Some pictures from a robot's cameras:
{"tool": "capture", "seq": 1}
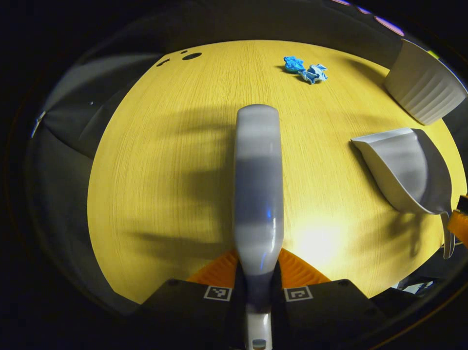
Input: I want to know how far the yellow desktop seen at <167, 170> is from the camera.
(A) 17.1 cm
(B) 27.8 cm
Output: A
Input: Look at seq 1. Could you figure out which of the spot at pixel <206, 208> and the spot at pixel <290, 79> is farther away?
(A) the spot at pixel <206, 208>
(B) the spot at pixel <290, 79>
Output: B
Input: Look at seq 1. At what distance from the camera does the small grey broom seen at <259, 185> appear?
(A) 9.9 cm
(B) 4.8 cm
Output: A
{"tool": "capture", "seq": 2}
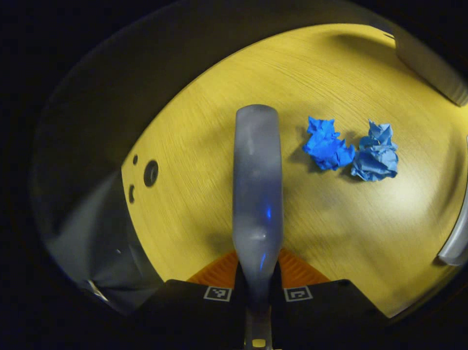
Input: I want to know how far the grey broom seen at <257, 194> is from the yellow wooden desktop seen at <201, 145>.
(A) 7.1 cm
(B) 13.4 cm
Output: B
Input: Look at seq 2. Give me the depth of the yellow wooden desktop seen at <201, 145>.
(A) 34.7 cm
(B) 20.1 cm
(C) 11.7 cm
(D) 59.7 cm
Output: B
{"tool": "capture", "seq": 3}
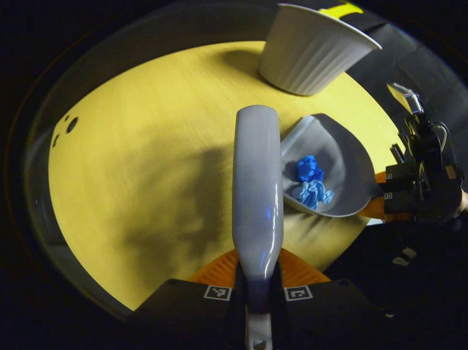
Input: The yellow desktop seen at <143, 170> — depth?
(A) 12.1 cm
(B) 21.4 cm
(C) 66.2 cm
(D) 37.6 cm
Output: B
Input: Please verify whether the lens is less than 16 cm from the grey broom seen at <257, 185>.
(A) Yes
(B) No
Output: A
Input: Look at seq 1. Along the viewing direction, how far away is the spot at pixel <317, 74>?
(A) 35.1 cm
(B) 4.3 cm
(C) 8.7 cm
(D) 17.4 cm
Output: D
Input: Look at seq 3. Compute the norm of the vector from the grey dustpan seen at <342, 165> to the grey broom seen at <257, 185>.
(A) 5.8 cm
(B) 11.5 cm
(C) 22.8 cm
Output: C
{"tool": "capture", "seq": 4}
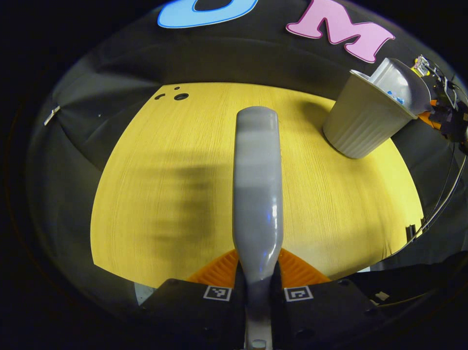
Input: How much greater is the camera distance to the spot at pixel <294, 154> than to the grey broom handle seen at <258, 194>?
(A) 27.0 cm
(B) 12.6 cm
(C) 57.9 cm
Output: A
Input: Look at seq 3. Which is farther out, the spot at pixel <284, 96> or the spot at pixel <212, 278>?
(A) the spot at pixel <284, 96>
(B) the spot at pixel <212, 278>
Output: A
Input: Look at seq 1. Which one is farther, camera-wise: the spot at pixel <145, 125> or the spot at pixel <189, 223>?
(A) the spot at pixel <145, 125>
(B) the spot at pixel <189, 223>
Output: A
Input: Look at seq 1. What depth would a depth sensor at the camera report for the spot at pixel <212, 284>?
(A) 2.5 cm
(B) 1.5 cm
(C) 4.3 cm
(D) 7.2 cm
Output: D
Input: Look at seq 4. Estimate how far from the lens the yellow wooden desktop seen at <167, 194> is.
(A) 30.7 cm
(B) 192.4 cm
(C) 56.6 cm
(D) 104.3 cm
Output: A
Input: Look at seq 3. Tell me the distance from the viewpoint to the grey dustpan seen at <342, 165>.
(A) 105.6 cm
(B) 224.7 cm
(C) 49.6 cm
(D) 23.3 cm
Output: D
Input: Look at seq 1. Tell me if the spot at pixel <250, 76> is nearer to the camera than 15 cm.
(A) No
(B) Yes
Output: A
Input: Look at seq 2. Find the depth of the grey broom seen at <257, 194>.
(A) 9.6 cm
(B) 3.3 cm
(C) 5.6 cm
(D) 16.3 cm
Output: A
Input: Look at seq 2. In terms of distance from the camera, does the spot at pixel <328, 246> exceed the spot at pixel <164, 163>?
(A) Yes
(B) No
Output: B
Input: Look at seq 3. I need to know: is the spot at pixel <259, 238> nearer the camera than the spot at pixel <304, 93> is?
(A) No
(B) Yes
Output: B
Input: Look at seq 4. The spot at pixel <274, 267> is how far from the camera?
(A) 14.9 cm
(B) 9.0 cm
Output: B
